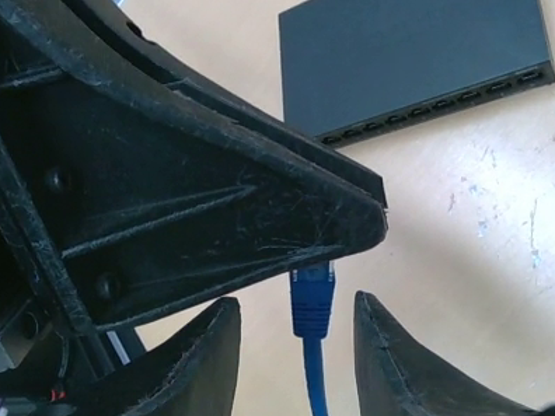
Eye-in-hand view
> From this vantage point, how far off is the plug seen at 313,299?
~0.149 m
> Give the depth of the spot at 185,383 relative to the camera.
~0.088 m
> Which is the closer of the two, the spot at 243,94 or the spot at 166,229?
the spot at 166,229
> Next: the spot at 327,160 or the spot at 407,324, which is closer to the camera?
the spot at 327,160
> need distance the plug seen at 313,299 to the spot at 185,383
~0.065 m
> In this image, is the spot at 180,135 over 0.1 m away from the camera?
yes
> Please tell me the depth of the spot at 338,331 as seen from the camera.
~0.322 m
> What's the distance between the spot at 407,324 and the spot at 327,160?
~0.176 m
